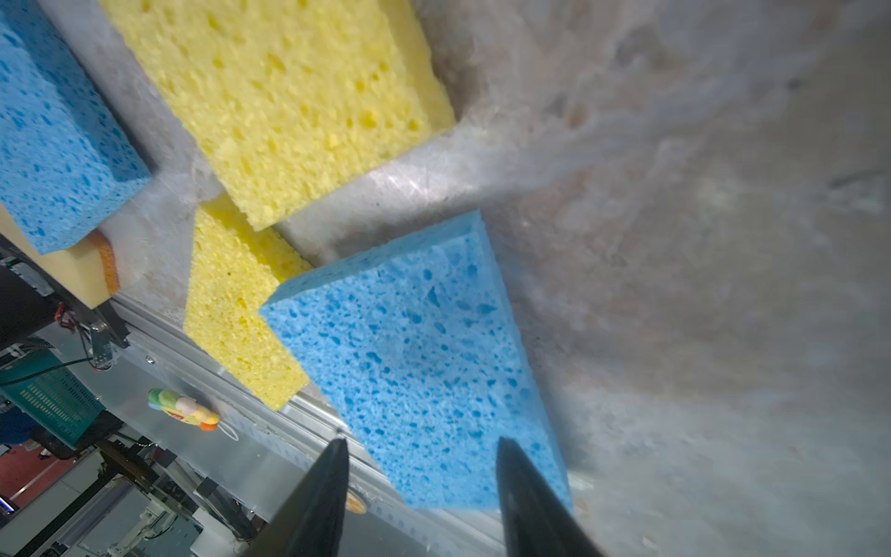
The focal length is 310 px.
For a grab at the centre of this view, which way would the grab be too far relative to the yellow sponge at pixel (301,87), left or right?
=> Right.
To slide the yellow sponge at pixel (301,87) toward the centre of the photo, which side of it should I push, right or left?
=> Left.
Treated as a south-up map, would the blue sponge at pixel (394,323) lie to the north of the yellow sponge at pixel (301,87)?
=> Yes.
